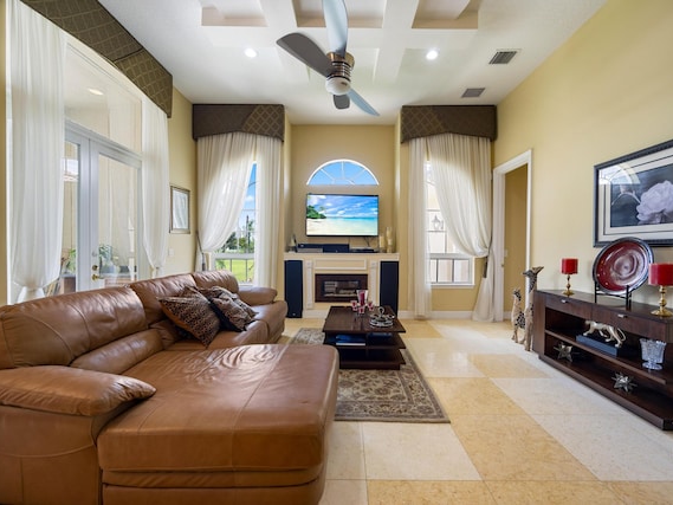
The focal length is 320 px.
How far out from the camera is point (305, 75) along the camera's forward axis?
381cm

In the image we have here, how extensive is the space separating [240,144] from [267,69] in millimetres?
1352

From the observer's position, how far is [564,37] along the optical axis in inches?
123

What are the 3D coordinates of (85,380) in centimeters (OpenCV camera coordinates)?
(-103, 52, 132)

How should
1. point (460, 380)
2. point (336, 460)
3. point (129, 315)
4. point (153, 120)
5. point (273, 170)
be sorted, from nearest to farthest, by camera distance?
point (336, 460) → point (129, 315) → point (460, 380) → point (153, 120) → point (273, 170)

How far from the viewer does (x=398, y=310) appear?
196 inches

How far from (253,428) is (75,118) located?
3.08 meters

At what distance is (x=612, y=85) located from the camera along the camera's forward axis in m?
2.63

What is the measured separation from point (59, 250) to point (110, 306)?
85cm

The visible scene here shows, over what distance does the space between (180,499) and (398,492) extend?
96 centimetres

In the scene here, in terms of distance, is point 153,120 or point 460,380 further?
point 153,120

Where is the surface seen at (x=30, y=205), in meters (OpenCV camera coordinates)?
(-2.09, -0.32, 2.22)

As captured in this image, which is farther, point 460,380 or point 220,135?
point 220,135

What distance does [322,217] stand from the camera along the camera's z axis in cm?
530

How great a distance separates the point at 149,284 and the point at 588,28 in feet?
14.7

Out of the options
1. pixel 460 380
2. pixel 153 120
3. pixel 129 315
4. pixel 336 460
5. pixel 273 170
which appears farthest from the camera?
pixel 273 170

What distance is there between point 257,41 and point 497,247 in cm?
417

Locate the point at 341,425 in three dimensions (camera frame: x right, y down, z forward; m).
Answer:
(0.04, 1.13, 2.06)

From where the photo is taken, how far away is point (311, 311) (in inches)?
198

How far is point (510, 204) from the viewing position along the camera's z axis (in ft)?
16.0

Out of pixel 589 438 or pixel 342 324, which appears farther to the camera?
pixel 342 324

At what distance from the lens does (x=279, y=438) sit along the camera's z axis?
4.08ft

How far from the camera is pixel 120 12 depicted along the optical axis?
2.92 m
